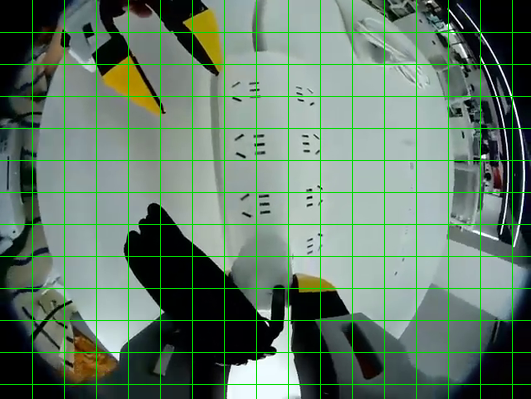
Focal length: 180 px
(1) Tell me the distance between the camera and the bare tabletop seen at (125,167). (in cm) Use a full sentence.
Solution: The camera's distance to the bare tabletop seen at (125,167) comes out to 11.9 cm.
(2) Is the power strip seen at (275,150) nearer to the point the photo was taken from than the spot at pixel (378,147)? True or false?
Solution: true
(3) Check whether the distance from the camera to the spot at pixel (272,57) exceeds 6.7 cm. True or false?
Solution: true
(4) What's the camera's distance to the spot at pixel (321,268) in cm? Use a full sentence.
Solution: Along the camera's viewing axis, the spot at pixel (321,268) is 19.7 cm out.
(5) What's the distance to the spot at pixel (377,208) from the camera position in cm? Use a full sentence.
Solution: The estimated depth of the spot at pixel (377,208) from the camera is 21.7 cm.
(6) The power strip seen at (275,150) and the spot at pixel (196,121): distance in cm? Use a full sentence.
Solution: The 3D distance between the power strip seen at (275,150) and the spot at pixel (196,121) comes to 7.6 cm.
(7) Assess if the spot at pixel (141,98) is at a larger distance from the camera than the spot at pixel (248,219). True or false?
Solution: false
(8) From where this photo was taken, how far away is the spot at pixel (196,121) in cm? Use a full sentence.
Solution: In this image, the depth of the spot at pixel (196,121) is roughly 13.5 cm.
